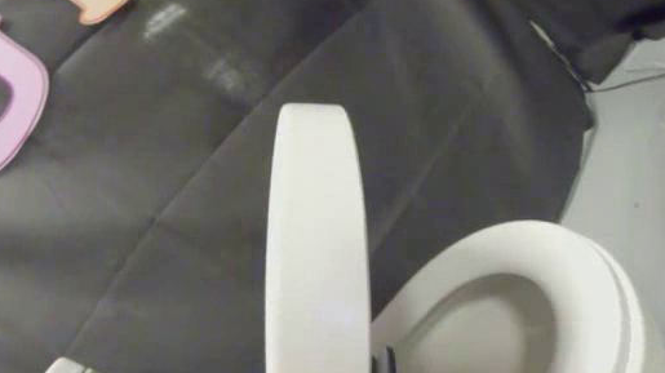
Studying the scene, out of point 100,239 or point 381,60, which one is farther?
point 381,60

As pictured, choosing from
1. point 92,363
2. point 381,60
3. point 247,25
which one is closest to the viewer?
point 92,363

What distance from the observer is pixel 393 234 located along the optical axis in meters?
0.763

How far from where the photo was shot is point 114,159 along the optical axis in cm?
62.7

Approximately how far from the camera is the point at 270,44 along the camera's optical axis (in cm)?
72.9

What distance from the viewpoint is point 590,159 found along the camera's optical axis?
0.887 meters

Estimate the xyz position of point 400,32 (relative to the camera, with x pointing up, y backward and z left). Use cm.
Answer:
(37.5, -82.7, -13.1)

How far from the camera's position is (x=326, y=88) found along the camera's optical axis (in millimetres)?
758

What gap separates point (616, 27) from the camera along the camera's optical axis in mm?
901

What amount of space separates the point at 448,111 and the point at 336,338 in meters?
0.787

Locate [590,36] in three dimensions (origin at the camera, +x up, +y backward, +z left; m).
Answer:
(0.520, -0.948, -0.680)

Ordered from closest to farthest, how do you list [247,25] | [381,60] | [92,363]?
[92,363] < [247,25] < [381,60]

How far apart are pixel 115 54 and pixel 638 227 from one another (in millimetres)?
975

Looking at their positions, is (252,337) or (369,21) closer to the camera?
(252,337)

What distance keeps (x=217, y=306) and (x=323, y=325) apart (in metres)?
0.577

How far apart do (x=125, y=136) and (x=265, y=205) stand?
0.274 m

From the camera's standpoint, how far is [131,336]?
1.933ft

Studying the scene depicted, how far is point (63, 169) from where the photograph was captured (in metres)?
0.597

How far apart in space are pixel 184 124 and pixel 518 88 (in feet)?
2.398

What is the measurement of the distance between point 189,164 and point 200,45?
244 mm

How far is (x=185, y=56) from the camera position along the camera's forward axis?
0.674 meters

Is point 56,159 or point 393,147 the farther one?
point 393,147

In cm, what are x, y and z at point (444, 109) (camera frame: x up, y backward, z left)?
(18.9, -83.7, -22.3)
